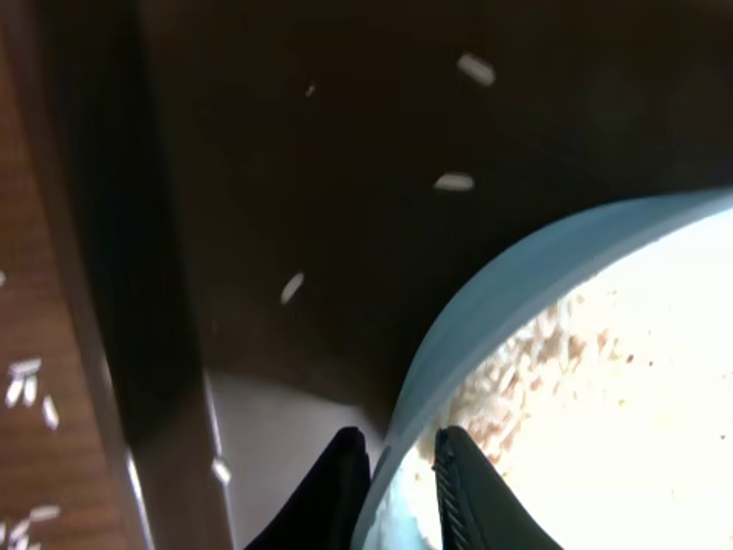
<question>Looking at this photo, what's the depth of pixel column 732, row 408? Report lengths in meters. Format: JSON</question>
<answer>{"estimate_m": 0.11}</answer>
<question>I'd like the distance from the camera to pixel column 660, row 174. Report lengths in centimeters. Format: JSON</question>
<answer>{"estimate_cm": 9}</answer>
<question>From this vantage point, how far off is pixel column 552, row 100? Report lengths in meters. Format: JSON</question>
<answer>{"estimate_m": 0.09}</answer>
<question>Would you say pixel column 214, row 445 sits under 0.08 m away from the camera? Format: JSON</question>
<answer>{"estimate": false}</answer>
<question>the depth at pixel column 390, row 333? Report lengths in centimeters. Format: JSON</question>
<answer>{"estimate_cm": 10}</answer>
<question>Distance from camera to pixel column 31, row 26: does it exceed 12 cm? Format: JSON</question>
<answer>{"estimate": false}</answer>
